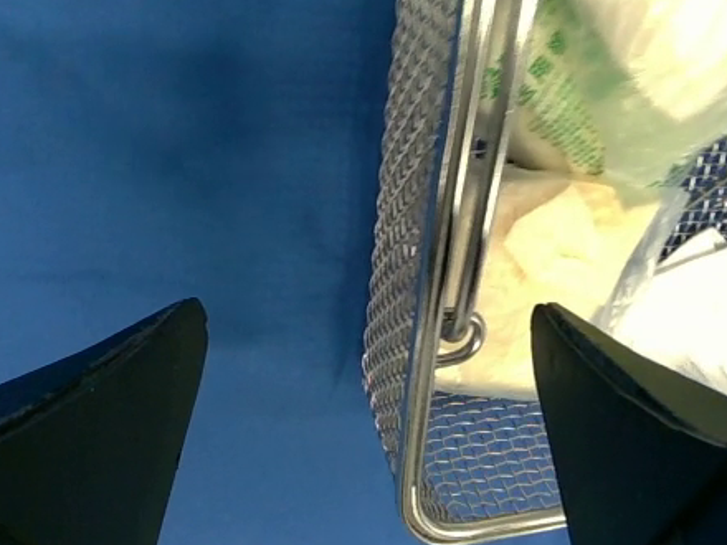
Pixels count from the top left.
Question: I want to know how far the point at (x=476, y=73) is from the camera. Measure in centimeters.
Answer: 12.3 cm.

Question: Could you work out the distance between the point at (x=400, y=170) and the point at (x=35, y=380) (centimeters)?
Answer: 10.5 cm.

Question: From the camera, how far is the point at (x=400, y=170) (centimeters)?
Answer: 17.5 cm.

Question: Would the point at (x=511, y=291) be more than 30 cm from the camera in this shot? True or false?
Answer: False.

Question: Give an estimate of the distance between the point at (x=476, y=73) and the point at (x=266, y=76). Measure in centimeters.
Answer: 7.7 cm.

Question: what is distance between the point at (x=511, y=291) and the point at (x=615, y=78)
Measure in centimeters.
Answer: 7.1 cm.

